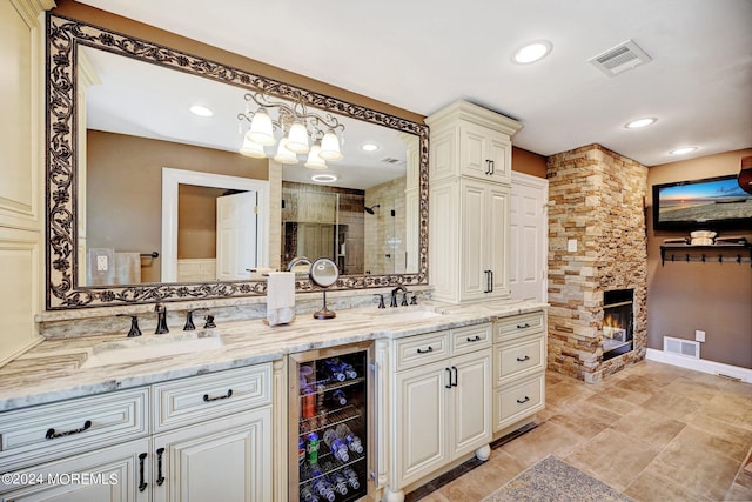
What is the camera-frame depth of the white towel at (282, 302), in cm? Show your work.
Edges: (281, 271), (281, 325)
Real size across the line of sight ≈ 29.4 cm
Size in the image = 325 − 271 = 54 px
Focal length ≈ 310 px
Depth = focal length × real size / size in the image = 310 × 29.4 / 54 = 168.8 cm
